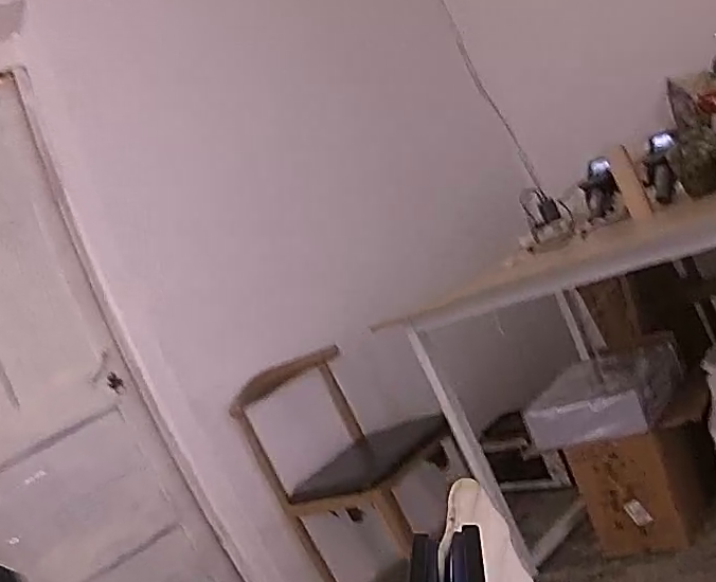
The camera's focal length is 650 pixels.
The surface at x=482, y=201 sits 243 centimeters from the camera.
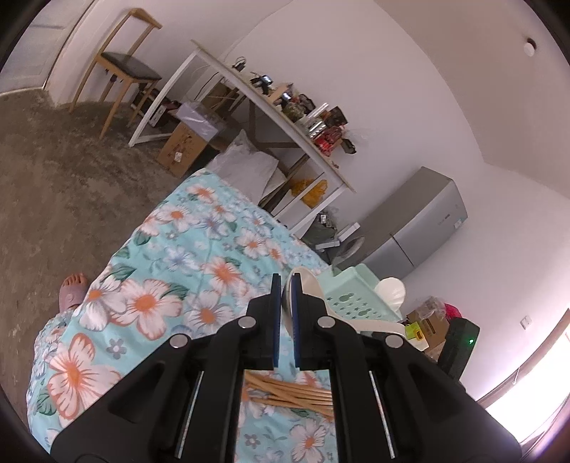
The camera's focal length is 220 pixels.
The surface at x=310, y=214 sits 116 centimeters from the camera.
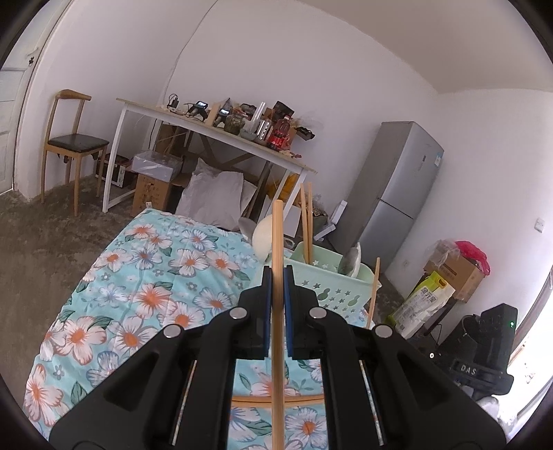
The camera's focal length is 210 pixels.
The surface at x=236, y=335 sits 7 centimeters from the camera.
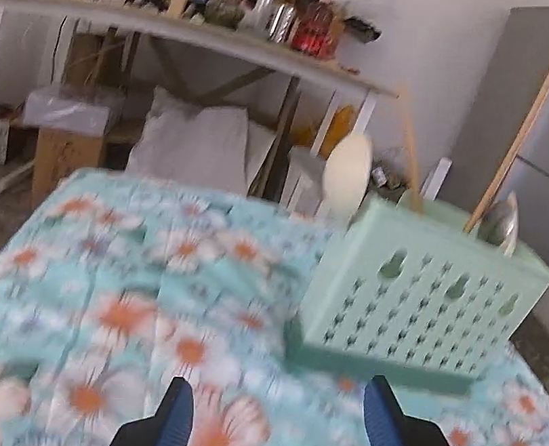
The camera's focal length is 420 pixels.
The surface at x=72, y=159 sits 122 centimeters from the camera.
